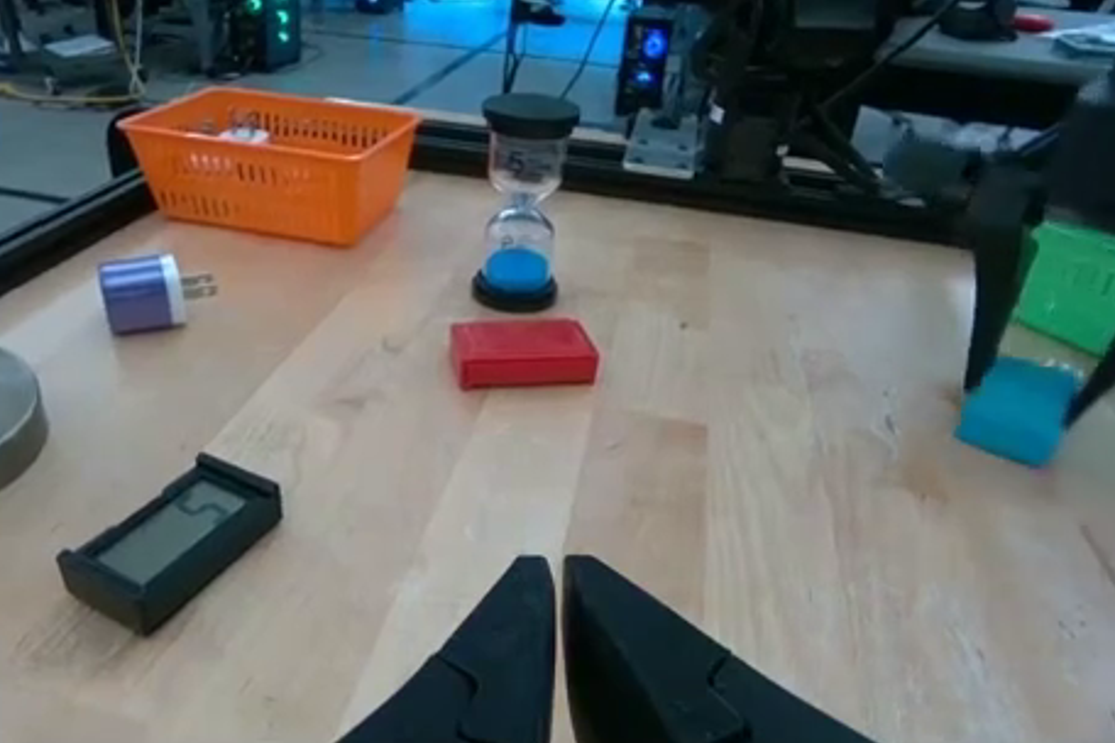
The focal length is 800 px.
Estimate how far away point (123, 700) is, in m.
0.211
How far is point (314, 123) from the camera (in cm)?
52.2
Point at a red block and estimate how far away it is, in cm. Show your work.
Pixel: (517, 350)
Edges: (451, 355), (595, 350)
Span in the image = √((595 - 451)² + (355 - 350)²) = 144 px
True span ≈ 6.4 cm
Depth = focal length · true span / span in the image = 800 · 6.4 / 144 = 35.6 cm
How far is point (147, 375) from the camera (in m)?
0.341
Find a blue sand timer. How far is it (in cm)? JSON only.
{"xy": [534, 118], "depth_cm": 35.8}
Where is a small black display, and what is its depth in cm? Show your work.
Pixel: (143, 568)
Edges: (88, 605), (264, 482)
Span in the image = √((264 - 88)² + (605 - 482)²) = 215 px
True span ≈ 6.4 cm
Depth = focal length · true span / span in the image = 800 · 6.4 / 215 = 23.8 cm
